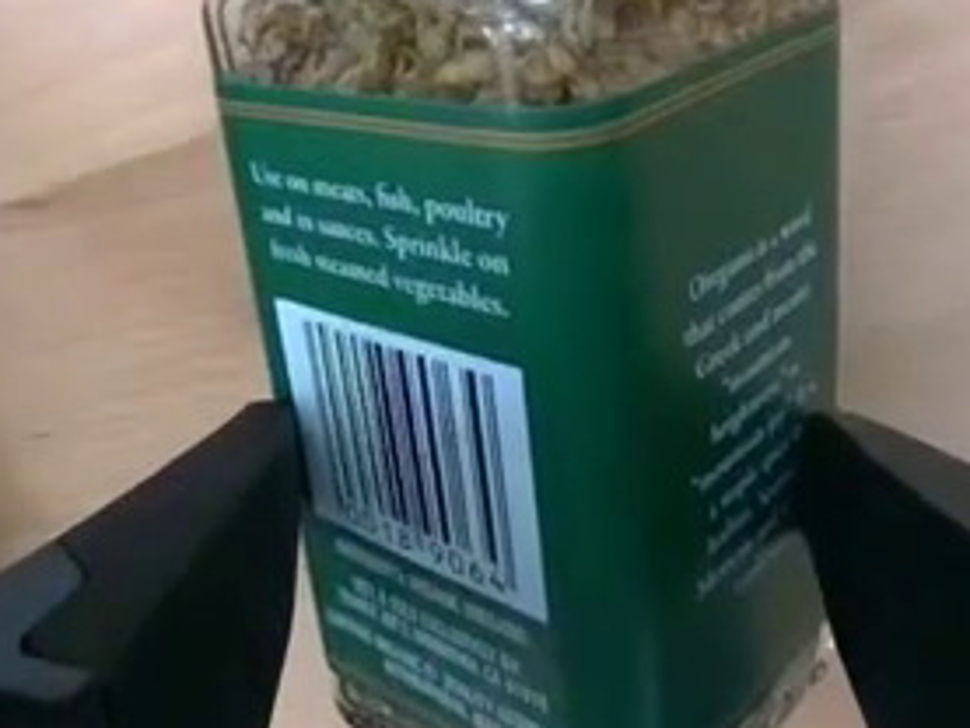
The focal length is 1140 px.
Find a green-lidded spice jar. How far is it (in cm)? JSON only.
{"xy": [520, 288], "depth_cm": 8.1}
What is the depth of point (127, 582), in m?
0.069
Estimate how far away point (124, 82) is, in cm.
13.2
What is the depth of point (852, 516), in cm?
9.3
